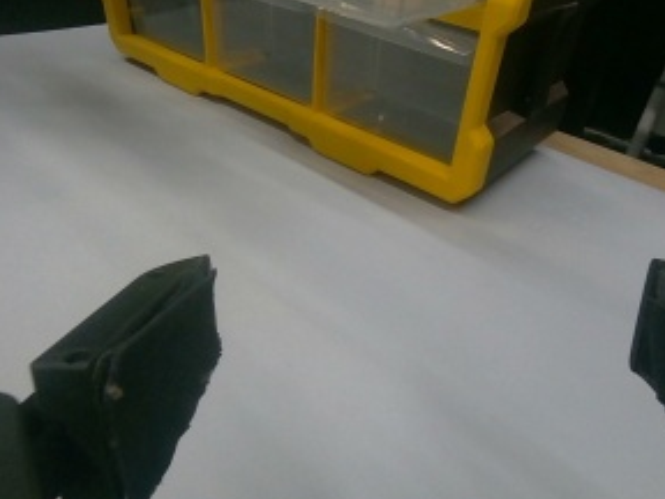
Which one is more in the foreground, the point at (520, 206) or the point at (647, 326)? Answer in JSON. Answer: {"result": "point at (647, 326)"}
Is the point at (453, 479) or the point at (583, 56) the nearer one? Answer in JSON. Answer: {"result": "point at (453, 479)"}
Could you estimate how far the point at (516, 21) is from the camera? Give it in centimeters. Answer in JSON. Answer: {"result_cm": 24.3}
